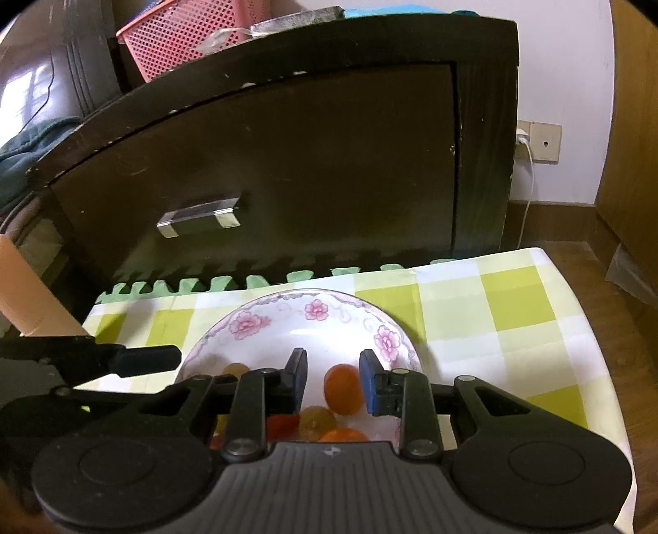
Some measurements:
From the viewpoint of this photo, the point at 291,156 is 22.1 centimeters away.
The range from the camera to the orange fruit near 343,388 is 18.3 centimeters.
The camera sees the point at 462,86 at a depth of 16.2 centimeters.
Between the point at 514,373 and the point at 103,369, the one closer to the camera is the point at 103,369.
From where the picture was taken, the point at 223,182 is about 24.3 centimeters away.
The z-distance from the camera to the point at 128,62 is 36.1 centimeters.
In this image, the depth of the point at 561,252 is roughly 62.6 centimeters.
